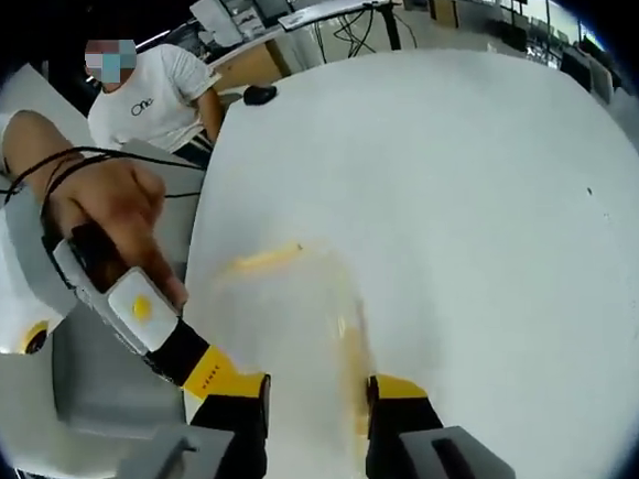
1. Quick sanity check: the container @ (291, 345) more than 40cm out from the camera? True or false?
False
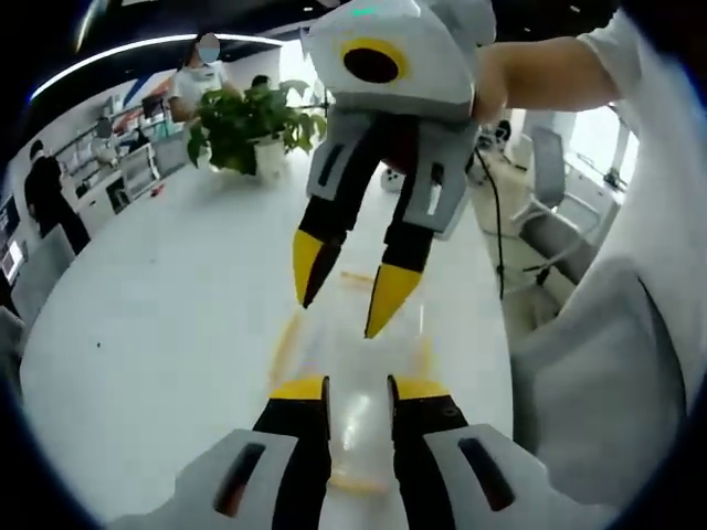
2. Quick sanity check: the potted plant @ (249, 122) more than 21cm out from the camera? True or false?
True
